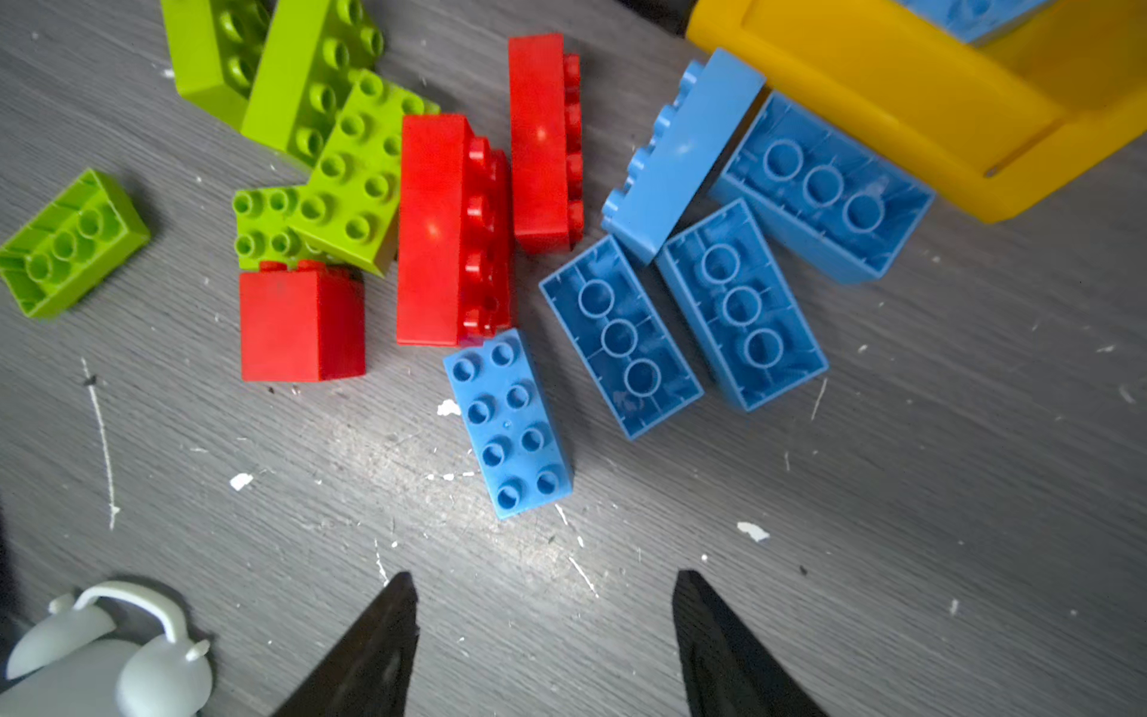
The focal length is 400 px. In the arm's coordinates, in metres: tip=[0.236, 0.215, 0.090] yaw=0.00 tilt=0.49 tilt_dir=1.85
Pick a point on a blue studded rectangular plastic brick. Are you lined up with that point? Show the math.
Blue studded rectangular plastic brick: pixel (508, 423)
Where the gripper would land: (572, 487)
Offset right in the picture ≈ -0.023 m
Offset up in the picture ≈ 0.028 m
Picture right, in the arm's axes = (cos(yaw), sin(yaw)) = (cos(0.00), sin(0.00)) = (1.000, 0.000)
Picture up, in the arm's axes = (-sin(yaw), cos(yaw)) = (0.000, 1.000)
Move = offset right · picture right + offset up · picture up = -0.023 · (1.000, 0.000) + 0.028 · (0.000, 1.000) = (-0.023, 0.028) m
New position = tip + move = (0.236, 0.215) + (-0.023, 0.028) = (0.213, 0.243) m
Distance to move = √((-0.023)² + 0.028²) = 0.036 m
Lined up (within 0.02 m)? 0.036 ≥ 0.02, so no
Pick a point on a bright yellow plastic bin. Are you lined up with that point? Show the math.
Bright yellow plastic bin: pixel (899, 106)
Where the gripper would land: (572, 487)
Offset right in the picture ≈ 0.103 m
Offset up in the picture ≈ 0.124 m
Picture right, in the arm's axes = (cos(yaw), sin(yaw)) = (cos(0.00), sin(0.00)) = (1.000, 0.000)
Picture up, in the arm's axes = (-sin(yaw), cos(yaw)) = (0.000, 1.000)
Move = offset right · picture right + offset up · picture up = 0.103 · (1.000, 0.000) + 0.124 · (0.000, 1.000) = (0.103, 0.124) m
New position = tip + move = (0.236, 0.215) + (0.103, 0.124) = (0.339, 0.339) m
Distance to move = √(0.103² + 0.124²) = 0.161 m
Lined up (within 0.02 m)? 0.161 ≥ 0.02, so no
